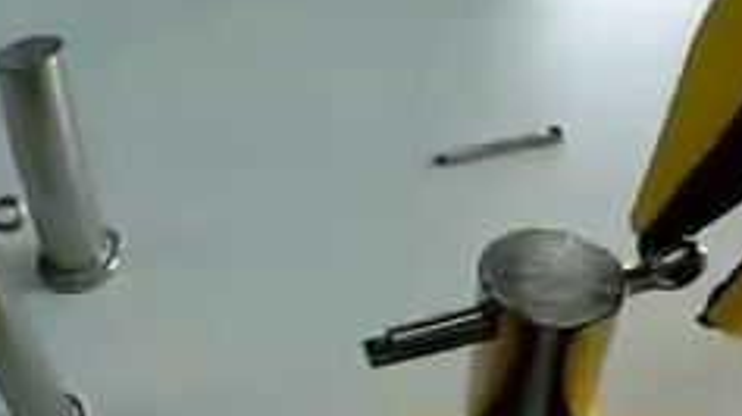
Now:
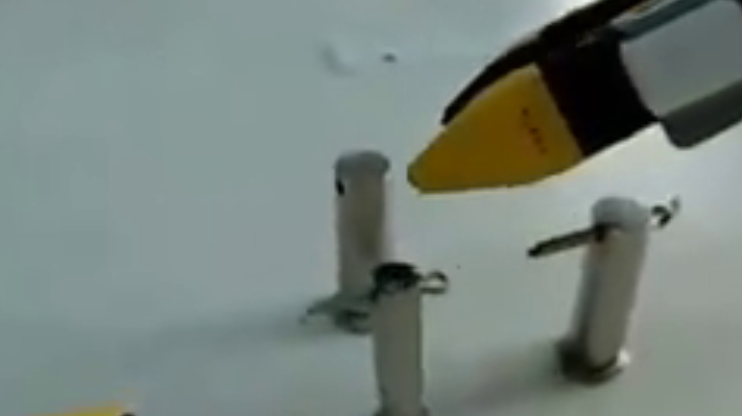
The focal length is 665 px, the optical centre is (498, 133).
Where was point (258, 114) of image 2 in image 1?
[82, 35]
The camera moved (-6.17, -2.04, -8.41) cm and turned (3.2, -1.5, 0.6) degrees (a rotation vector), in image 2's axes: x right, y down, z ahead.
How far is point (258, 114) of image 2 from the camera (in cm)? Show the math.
In image 1: (82, 35)
Lens distortion: too large to triangulate
Depth by eye ~ 38.3 cm
